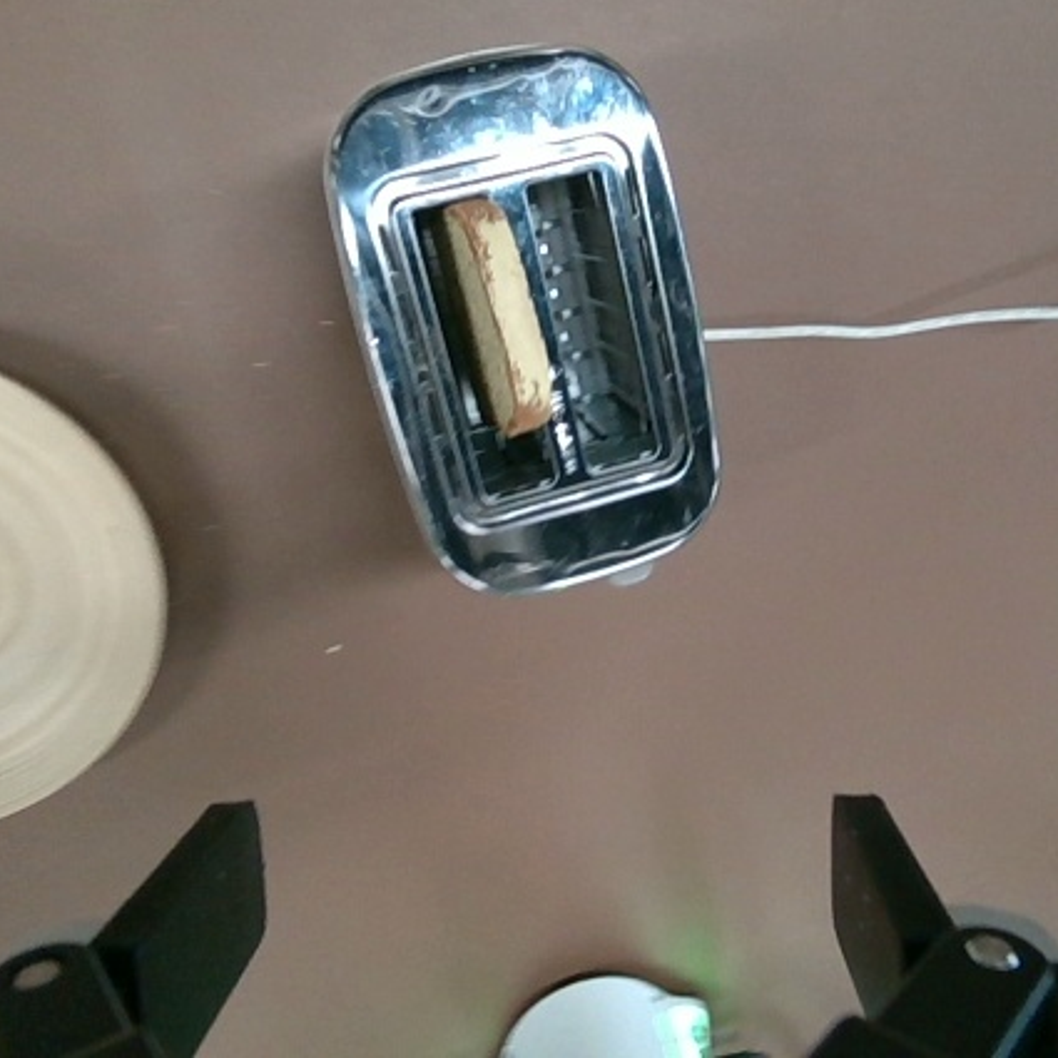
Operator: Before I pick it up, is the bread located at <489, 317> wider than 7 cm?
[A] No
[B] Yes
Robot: A
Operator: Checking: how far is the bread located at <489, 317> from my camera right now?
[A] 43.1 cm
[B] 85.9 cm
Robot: A
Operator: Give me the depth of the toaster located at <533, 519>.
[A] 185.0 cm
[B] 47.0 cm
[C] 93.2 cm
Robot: B
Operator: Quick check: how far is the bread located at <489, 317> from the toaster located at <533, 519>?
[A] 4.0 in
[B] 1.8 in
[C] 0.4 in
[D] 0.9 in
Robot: A
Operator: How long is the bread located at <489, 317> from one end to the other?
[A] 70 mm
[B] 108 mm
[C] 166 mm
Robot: B
